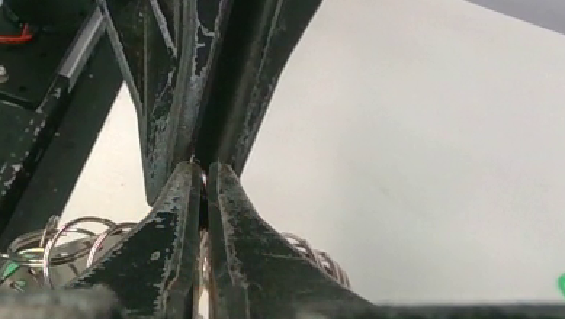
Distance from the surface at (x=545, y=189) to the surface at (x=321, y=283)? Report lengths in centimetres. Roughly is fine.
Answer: 55
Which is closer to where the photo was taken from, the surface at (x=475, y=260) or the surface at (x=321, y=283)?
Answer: surface at (x=321, y=283)
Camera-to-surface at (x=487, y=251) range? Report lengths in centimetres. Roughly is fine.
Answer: 52
